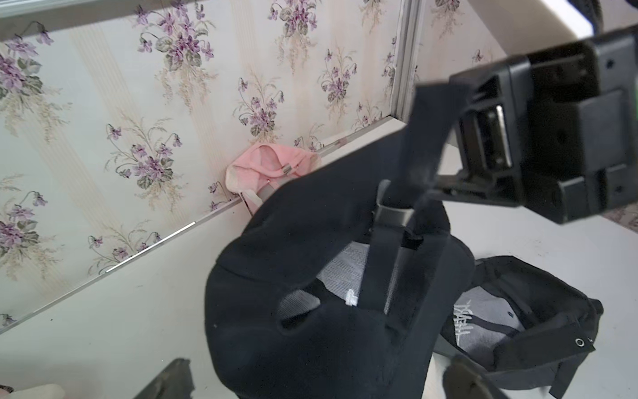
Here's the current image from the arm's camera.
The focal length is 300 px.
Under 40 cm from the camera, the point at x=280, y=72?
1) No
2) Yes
1
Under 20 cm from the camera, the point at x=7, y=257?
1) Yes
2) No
2
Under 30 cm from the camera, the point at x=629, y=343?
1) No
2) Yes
1
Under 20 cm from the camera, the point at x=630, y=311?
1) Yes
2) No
2
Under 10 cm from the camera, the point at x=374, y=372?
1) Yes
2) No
2
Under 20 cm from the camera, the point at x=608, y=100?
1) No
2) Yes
2
